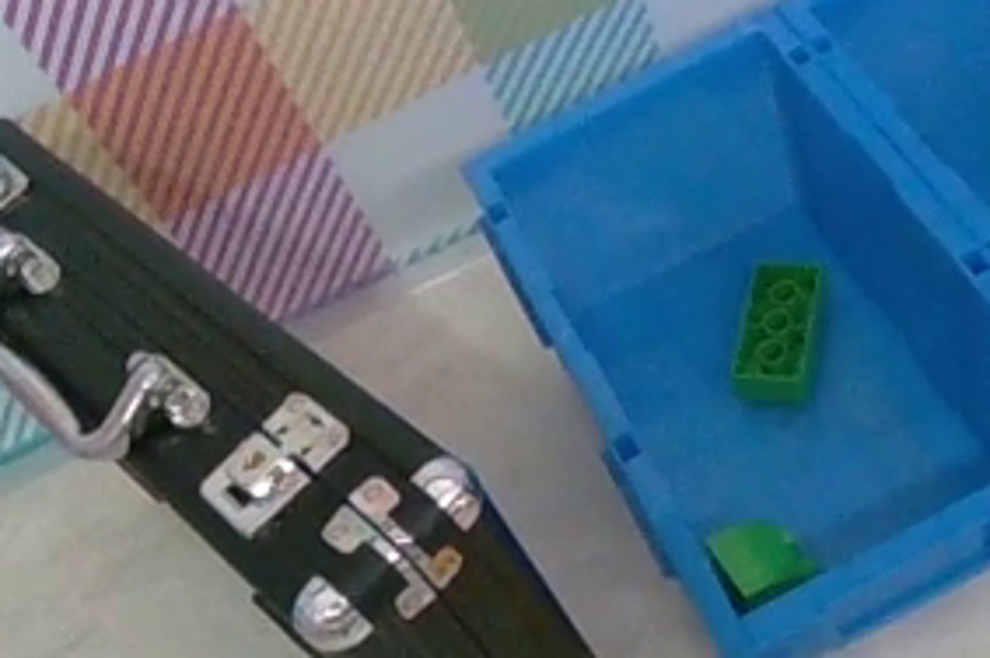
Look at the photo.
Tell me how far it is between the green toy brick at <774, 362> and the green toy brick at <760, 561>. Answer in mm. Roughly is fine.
98 millimeters

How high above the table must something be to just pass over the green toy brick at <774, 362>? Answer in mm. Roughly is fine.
28 millimeters

